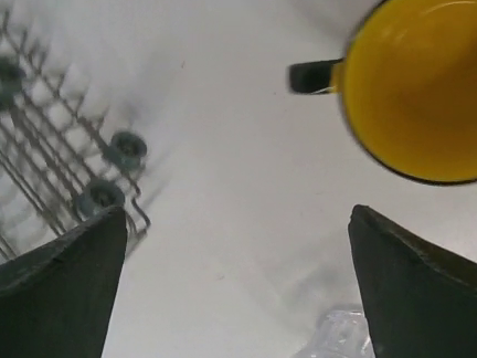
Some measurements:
> Relative to the yellow mug, is a leftward gripper move in the camera view a move toward or away from it?
A) away from
B) toward
A
> Hooking the yellow mug and towing it rightward across the picture would take it which way, toward the centre or away from the centre?
A) away from the centre
B) toward the centre
A
